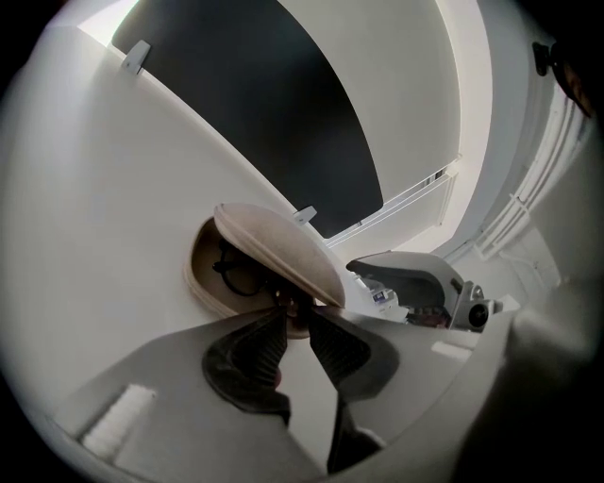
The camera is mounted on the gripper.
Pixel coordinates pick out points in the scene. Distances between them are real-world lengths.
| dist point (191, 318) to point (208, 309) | 1.7 cm. |
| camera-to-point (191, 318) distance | 8.4 cm. |
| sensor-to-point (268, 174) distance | 29.4 cm. |
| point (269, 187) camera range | 32.3 cm. |
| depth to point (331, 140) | 25.8 cm. |
